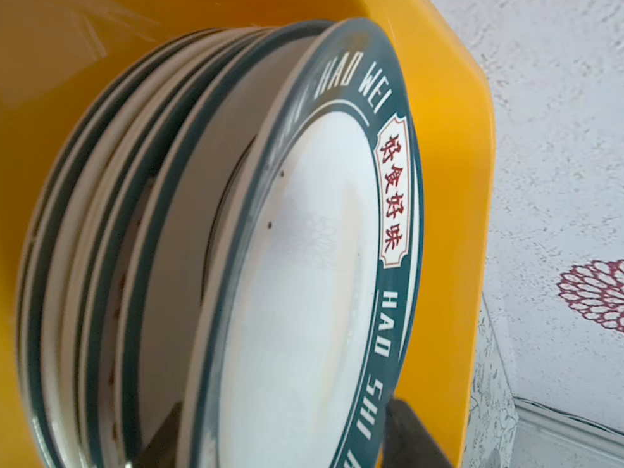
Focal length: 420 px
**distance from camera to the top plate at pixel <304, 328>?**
Approximately 146 millimeters.

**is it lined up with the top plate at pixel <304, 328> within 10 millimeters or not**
Nope.

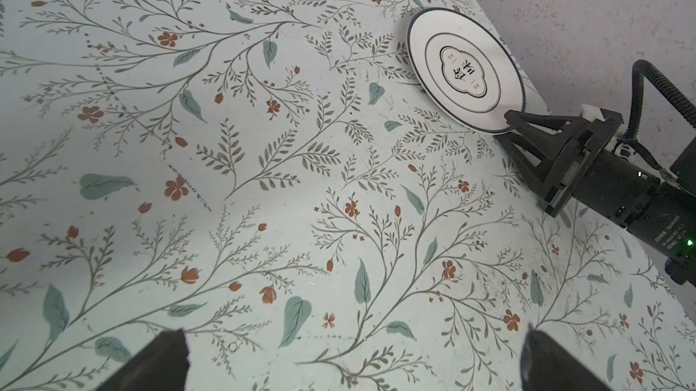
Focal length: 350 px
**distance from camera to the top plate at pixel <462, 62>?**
Approximately 467 millimeters.

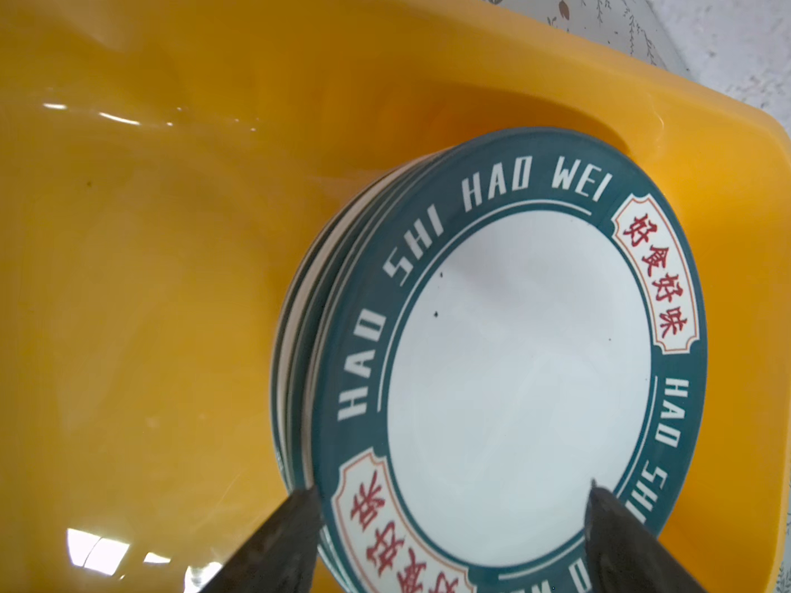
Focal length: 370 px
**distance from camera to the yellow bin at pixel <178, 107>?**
Approximately 127 millimeters.

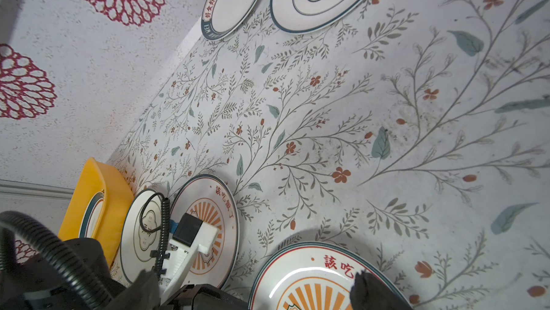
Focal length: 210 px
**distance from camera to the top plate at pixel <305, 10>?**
Approximately 306 millimeters.

